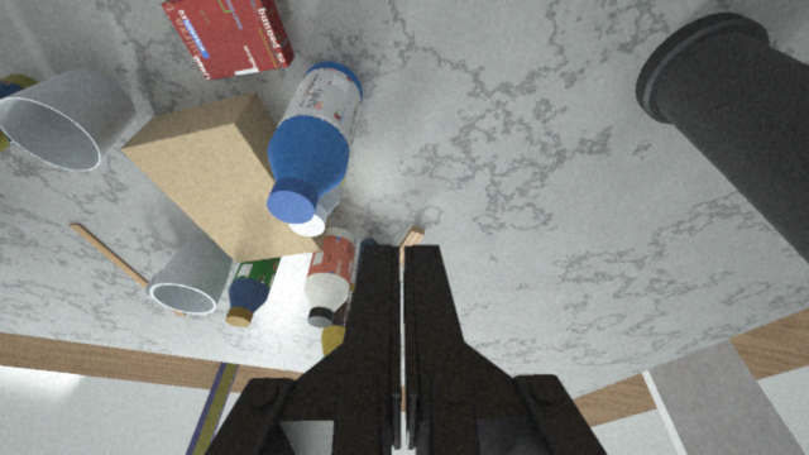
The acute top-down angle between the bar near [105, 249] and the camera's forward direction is 5°.
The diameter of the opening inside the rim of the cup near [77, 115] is 7 cm.
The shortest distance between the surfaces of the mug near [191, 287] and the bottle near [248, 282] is 4 cm.
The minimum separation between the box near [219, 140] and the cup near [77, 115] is 1 cm.
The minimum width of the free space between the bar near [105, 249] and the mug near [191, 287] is 8 cm.
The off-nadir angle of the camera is 48°.
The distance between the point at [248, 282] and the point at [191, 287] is 8 cm.
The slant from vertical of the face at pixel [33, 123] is 4°.
